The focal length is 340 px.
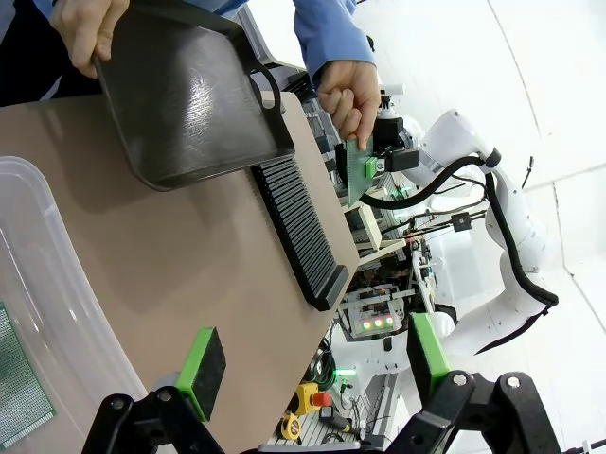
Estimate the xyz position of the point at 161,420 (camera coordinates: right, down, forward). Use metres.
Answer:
(-0.045, 0.060, 0.091)

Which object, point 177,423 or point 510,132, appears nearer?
point 177,423

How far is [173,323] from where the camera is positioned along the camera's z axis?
1.384 feet

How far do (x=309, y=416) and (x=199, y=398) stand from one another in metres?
0.877

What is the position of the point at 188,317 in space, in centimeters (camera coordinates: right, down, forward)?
(-15.7, 11.8, 44.8)

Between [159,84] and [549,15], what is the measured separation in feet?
14.822

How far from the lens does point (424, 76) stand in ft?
11.793

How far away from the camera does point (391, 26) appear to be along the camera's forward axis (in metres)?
3.450

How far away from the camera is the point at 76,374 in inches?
10.94

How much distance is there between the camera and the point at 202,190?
1.777ft

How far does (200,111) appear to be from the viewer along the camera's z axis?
1.476 ft

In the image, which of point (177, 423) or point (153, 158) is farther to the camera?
point (153, 158)

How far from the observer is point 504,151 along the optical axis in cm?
363.7

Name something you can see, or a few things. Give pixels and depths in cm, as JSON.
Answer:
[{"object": "tray", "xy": [189, 94], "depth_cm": 43.9}]

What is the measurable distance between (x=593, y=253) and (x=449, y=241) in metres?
3.033

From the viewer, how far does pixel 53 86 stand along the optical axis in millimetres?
322

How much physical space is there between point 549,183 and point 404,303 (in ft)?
8.540

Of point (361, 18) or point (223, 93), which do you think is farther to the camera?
point (361, 18)
